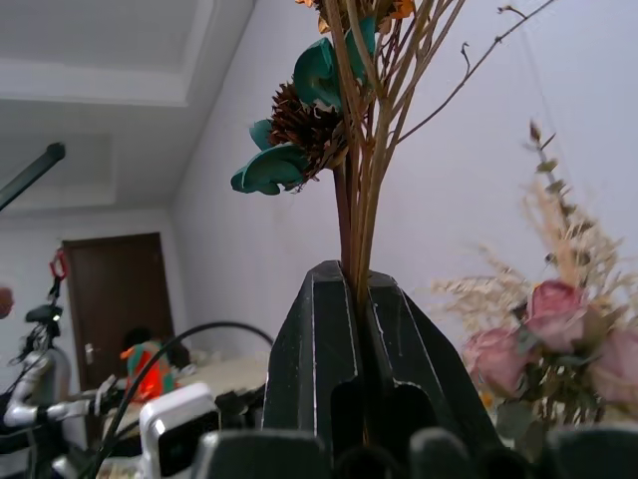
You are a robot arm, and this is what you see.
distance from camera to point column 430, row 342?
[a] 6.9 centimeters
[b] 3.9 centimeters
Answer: a
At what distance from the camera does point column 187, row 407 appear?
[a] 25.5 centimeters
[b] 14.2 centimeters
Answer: a
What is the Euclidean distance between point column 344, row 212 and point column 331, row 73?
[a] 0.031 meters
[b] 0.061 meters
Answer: a
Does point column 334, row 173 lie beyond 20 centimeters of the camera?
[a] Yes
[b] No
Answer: b
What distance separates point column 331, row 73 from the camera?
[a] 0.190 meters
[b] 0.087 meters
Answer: b
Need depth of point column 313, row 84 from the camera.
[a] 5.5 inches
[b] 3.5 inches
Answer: b
